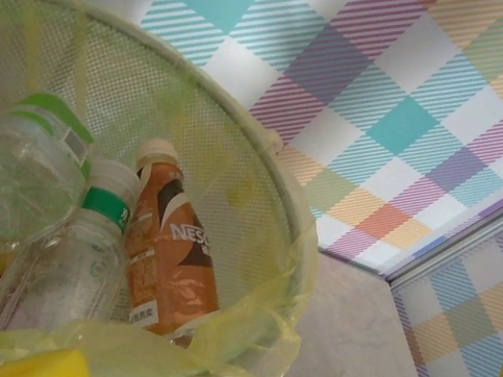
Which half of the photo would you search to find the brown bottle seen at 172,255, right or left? left
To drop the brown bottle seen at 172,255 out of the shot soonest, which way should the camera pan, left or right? right
